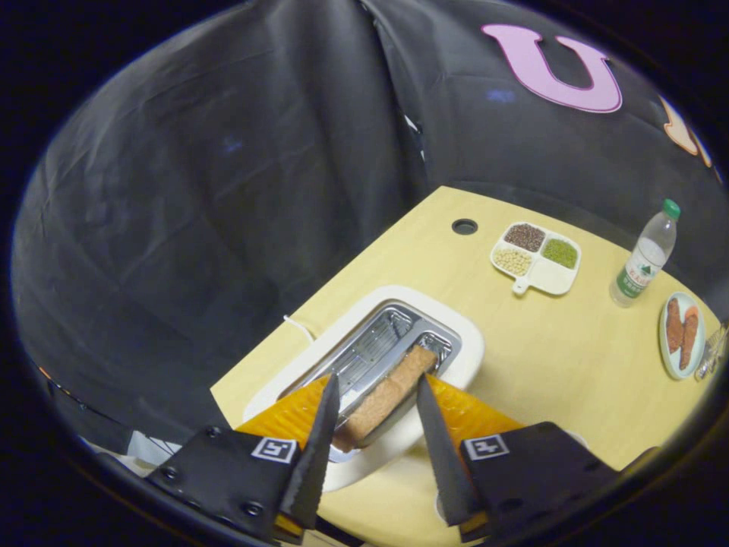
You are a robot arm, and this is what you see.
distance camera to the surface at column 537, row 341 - 27.1 centimetres
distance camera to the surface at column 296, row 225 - 61.9 centimetres
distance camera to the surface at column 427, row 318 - 17.6 centimetres
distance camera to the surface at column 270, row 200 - 55.0 centimetres
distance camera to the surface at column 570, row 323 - 26.7 centimetres
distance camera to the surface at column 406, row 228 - 52.6 centimetres
